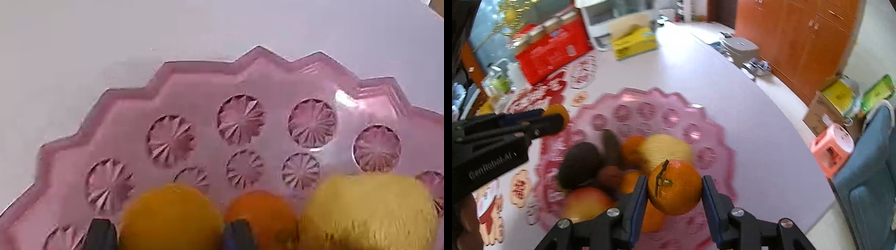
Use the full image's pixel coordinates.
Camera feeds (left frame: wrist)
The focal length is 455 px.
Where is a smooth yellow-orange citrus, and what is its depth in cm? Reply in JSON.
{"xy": [170, 245], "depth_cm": 11.8}
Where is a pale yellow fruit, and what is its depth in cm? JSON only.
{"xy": [371, 228], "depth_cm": 18.3}
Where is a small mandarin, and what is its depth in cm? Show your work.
Position in the image: (264, 221)
Endpoints: (241, 194), (294, 249)
Span in the image = √((294 − 241)² + (249 − 194)²) = 76 px
Actual span ≈ 4.1 cm
Depth = focal length × actual span / span in the image = 455 × 4.1 / 76 = 24.5 cm
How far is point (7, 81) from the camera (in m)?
0.335
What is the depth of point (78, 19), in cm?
37.1
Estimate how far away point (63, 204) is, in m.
0.218
